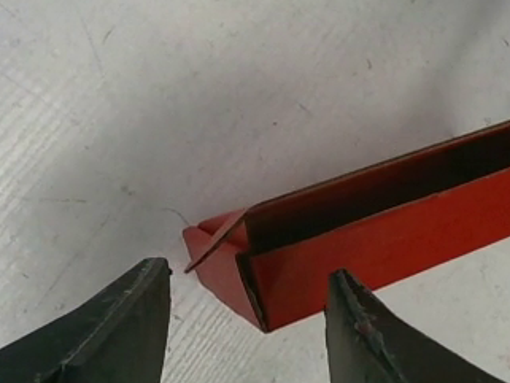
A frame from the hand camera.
What is the distance that the fingertips are from the red box near (413, 212)?
=> ~0.070 metres
